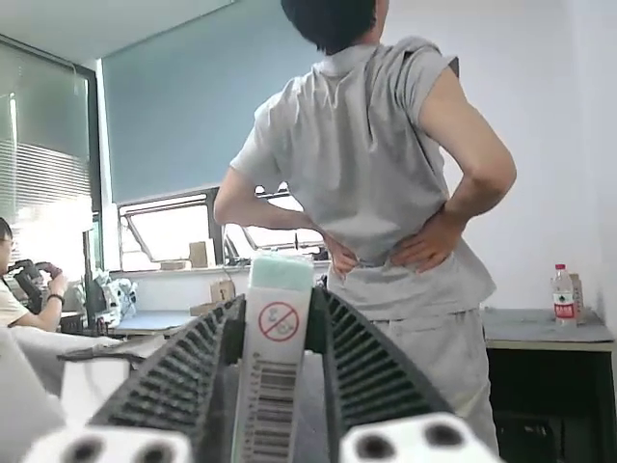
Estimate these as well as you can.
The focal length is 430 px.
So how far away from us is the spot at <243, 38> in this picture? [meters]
roughly 2.602 m
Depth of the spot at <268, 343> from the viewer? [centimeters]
roughly 12.9 cm
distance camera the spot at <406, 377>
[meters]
roughly 0.094 m
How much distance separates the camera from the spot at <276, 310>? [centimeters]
roughly 12.8 cm
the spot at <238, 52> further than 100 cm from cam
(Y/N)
Y
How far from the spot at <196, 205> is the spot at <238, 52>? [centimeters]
roughly 96.6 cm
